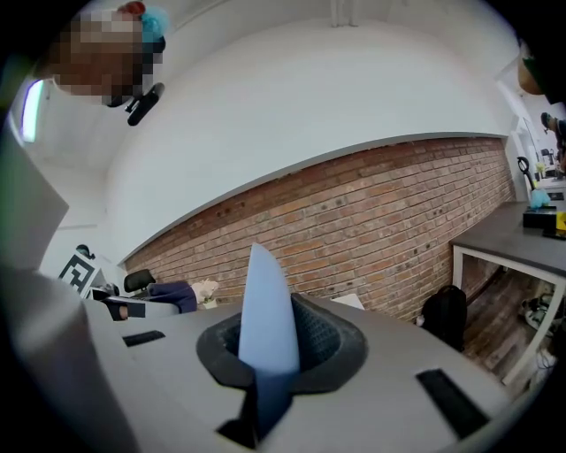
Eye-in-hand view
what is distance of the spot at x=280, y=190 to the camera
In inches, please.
around 30.9in
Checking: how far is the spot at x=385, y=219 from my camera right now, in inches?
around 26.4in
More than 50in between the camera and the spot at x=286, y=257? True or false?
false
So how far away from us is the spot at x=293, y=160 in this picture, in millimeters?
around 623mm
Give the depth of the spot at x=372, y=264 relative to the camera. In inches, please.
around 27.4in
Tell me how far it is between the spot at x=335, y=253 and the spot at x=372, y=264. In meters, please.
around 0.244m
